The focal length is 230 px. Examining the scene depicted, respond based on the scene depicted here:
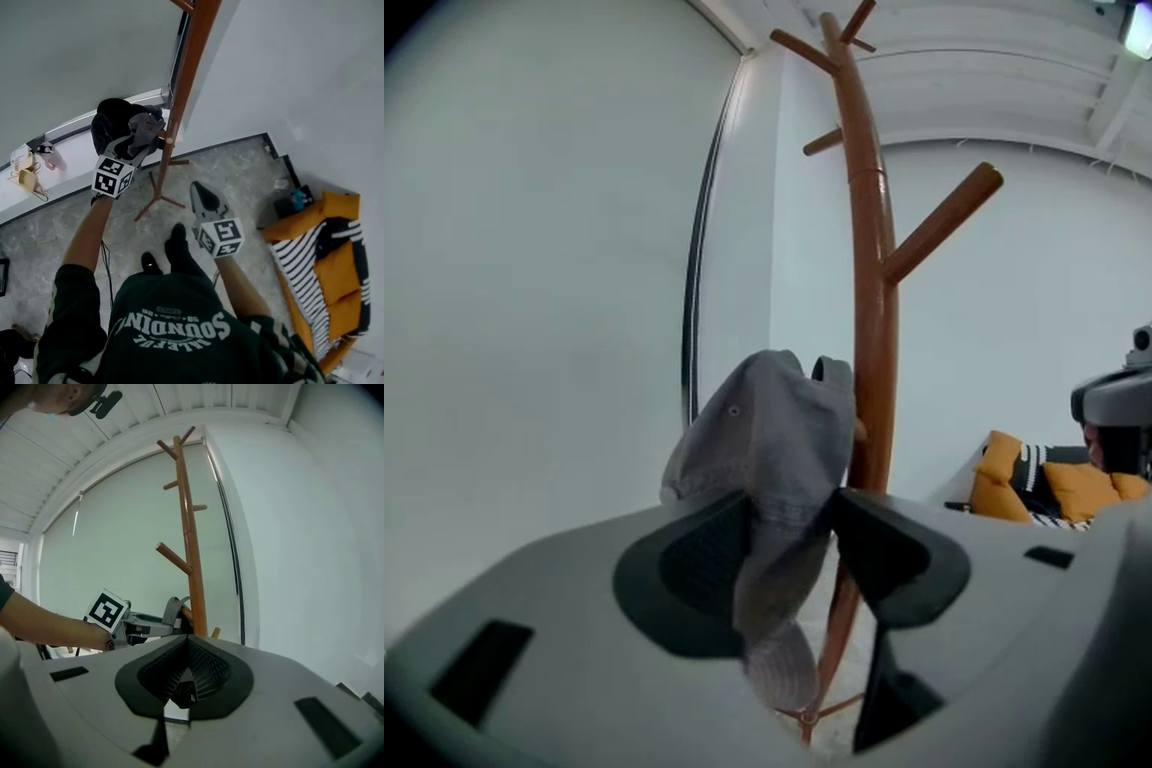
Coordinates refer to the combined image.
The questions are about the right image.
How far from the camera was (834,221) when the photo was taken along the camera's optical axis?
76.2 centimetres

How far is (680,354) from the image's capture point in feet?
1.882

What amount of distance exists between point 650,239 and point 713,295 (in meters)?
0.203

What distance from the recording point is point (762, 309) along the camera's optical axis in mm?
483

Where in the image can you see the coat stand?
[868, 301]

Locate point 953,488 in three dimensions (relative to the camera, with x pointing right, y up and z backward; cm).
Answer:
(111.8, -64.7, -104.7)

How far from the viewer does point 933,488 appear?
110.7 centimetres

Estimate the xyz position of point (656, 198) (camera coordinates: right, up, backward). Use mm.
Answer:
(-277, 442, -431)

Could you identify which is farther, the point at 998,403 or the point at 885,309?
the point at 998,403

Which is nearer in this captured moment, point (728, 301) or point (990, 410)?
point (728, 301)

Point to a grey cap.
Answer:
(766, 435)

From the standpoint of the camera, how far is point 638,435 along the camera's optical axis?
495 mm

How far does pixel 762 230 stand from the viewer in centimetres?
45.6

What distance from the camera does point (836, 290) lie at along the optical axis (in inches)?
32.36

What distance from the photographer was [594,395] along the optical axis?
0.406 meters

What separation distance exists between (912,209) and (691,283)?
1.428 meters

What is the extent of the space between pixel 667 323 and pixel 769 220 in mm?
343

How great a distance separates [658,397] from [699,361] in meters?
0.146

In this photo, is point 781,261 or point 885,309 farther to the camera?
point 781,261
